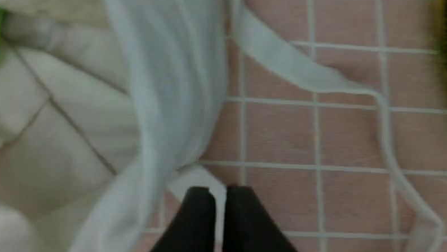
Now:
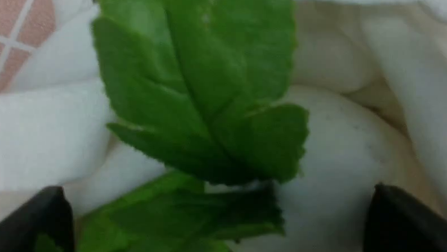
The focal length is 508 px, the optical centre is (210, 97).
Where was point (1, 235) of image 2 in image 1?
on the gripper
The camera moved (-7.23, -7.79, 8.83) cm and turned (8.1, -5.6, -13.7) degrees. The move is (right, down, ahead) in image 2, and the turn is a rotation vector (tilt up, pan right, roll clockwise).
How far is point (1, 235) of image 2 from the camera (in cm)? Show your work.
In image 1: it moves with the camera, so can't triangulate
Depth ≈ 9.1 cm
